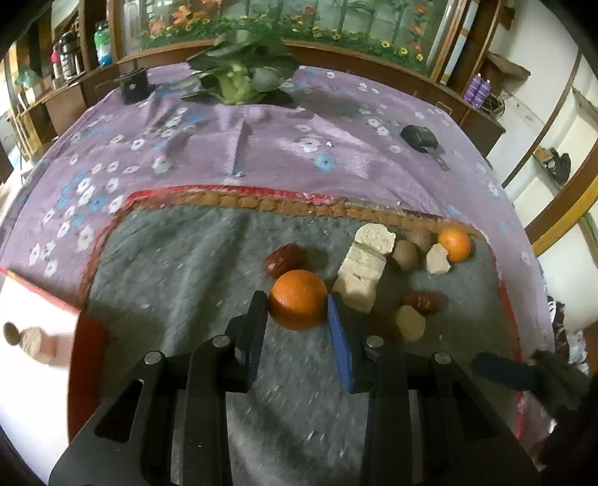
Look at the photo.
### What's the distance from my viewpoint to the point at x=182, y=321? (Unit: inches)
It's 4.8 in away.

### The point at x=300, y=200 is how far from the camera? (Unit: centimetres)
Roughly 18.0 cm from the viewpoint.

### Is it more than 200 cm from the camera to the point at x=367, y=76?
No

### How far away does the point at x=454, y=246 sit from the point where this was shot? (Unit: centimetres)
16.2 cm or so.

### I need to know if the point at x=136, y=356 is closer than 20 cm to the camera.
Yes

